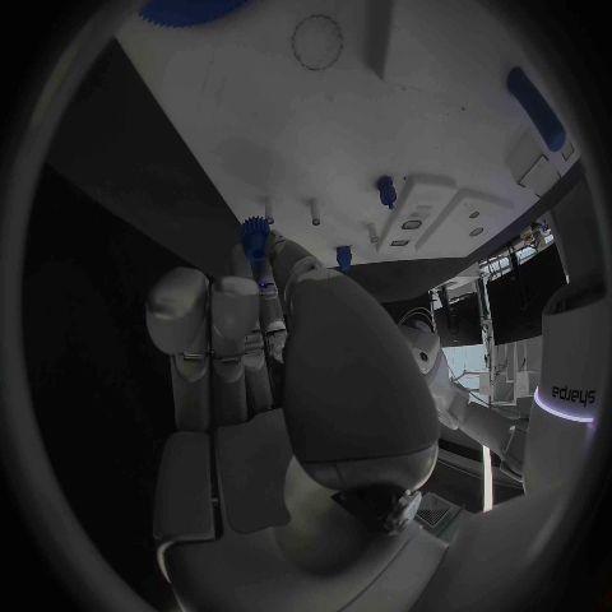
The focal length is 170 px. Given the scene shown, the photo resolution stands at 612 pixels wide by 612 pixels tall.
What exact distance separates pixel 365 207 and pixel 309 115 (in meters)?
0.097

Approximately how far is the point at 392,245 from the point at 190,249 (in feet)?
0.870

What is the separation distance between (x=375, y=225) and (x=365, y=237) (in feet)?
0.086

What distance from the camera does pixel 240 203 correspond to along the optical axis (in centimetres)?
13.6

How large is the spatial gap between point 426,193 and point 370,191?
53 mm

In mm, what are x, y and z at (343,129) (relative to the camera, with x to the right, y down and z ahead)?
(26, -88, 84)

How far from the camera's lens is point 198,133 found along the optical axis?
0.073m

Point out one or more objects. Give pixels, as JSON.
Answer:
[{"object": "board", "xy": [383, 115]}]

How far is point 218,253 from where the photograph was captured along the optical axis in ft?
0.701

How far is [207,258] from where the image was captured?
0.220m

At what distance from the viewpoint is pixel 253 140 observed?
0.286 ft

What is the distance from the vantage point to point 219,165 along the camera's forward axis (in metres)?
0.098

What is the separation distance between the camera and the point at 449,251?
227mm

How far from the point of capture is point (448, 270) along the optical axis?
33.3 cm

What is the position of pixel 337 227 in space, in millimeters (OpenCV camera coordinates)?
(40, -69, 183)

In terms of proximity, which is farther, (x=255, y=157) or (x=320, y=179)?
(x=320, y=179)

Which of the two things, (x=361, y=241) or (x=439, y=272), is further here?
(x=439, y=272)

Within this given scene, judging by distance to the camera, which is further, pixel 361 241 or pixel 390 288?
pixel 390 288
